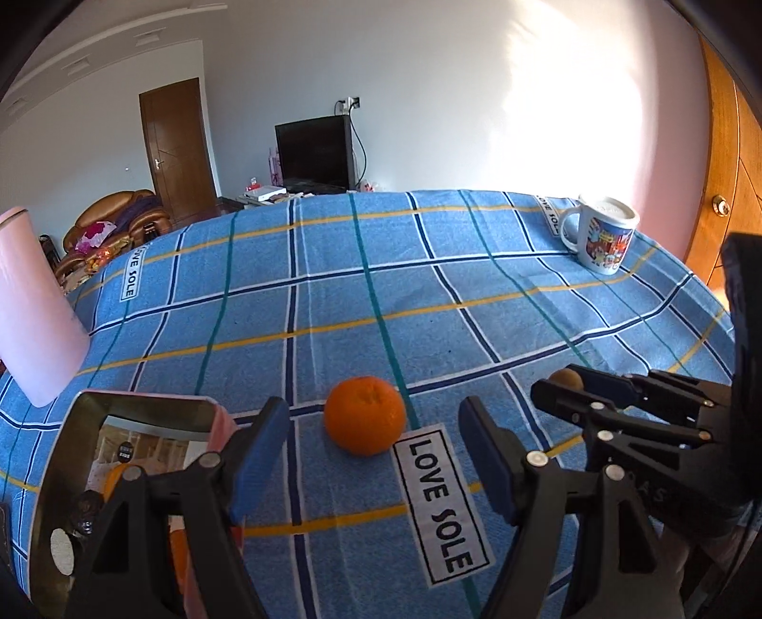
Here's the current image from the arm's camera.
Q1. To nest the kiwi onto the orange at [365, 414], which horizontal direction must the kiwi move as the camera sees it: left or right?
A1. left

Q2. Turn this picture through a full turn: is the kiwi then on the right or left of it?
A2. right

